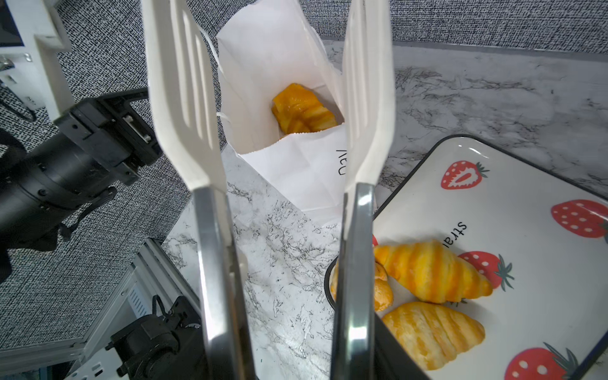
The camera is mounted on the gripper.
Tool tip up/down in camera frame to the paper bag at [273, 54] = Up.
the tray at [501, 217] depth from viewpoint = 316 mm.
the croissant at [433, 273] left/right from fingers = Right 178 mm.
the tray at [501, 217] offset left or right of the fingertips = Right 299 mm.
TCP approach offset of the paper bag at [273, 54] = 297 mm.
the paper bag at [273, 54] lateral offset relative to the gripper = Left 41 mm.
forward reach from the jaw tips to the croissant at [433, 273] = 145 mm.
